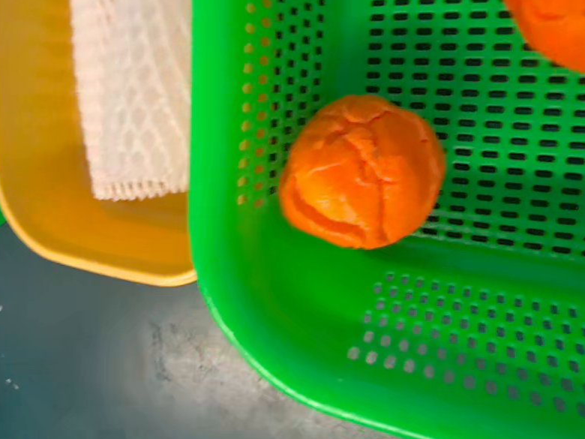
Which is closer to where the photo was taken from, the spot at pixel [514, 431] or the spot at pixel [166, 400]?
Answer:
The nearer one is the spot at pixel [514, 431].
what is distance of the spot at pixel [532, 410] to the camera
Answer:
7.4 inches from the camera.
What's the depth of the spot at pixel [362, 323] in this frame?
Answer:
Estimated at 9.0 inches.
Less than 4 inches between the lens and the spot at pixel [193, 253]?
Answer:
No.
